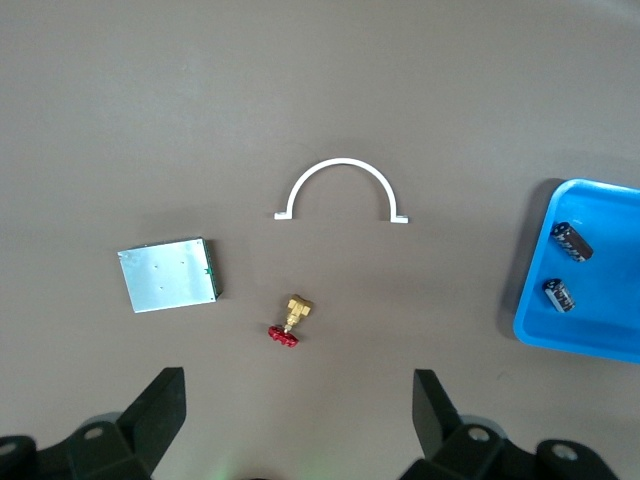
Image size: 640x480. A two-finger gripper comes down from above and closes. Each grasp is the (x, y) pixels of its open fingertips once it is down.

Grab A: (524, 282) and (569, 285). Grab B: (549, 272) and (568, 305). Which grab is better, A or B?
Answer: B

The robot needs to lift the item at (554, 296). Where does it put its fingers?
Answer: [[529, 300], [577, 286]]

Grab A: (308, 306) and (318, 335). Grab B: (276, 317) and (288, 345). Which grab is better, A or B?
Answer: B

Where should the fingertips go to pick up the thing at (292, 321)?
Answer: [[281, 313], [303, 322]]

